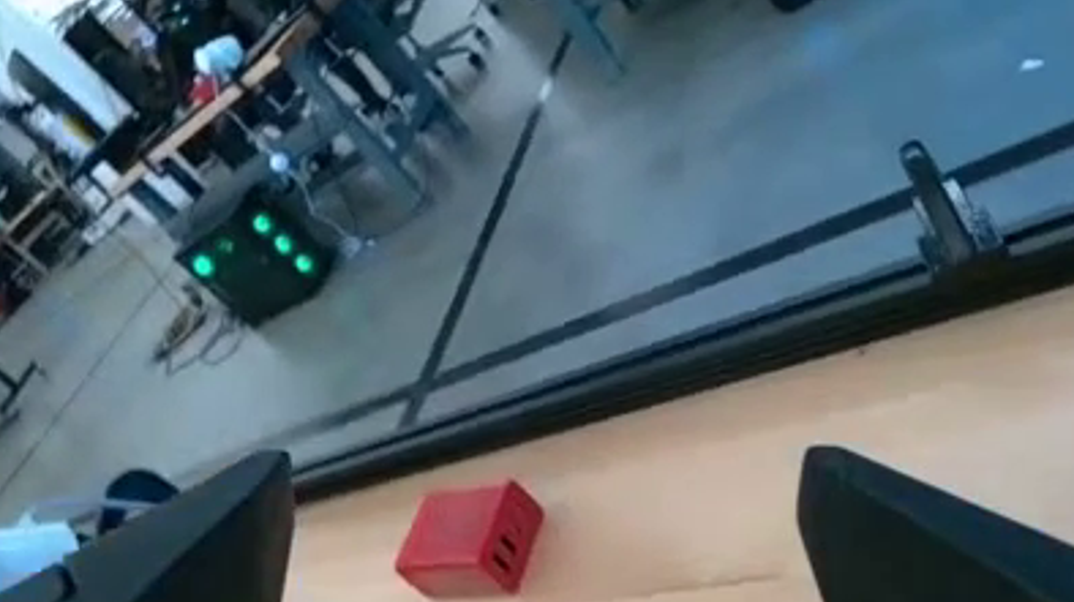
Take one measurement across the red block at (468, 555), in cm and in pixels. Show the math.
Actual size ≈ 4.6 cm
Edges: (468, 491), (468, 595)
Size in the image = 595 − 491 = 104 px
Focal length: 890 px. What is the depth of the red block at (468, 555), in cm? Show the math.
Distance = focal length × actual size ÷ size in the image = 890 × 4.6 ÷ 104 = 39.4 cm
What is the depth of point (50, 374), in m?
5.339
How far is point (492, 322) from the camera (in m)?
2.534
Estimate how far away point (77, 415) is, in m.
5.055
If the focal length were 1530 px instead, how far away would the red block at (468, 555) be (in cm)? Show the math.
Distance = focal length × actual size ÷ size in the image = 1530 × 4.6 ÷ 104 = 67.7 cm
